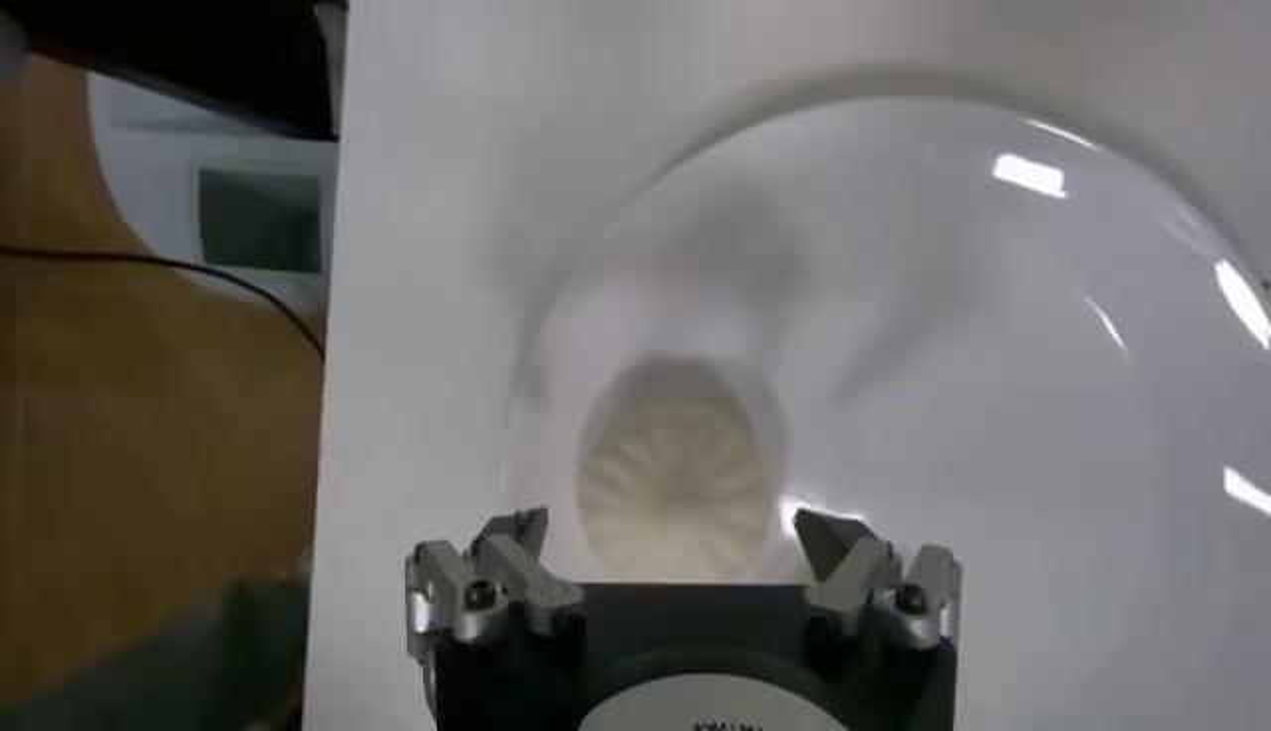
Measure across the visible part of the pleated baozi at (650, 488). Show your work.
True size ~ 7.6 cm
Edge pixels: (578, 488), (771, 488)
Apparent size = 771 - 578 = 193 px
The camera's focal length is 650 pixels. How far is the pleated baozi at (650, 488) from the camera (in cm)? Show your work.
Depth = focal length * true size / apparent size = 650 * 7.6 / 193 = 25.6 cm
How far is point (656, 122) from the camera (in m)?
0.282
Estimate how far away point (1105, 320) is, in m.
0.255
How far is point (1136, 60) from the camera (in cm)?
26.5
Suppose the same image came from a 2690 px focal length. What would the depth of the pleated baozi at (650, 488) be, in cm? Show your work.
Depth = focal length * true size / apparent size = 2690 * 7.6 / 193 = 105.9 cm
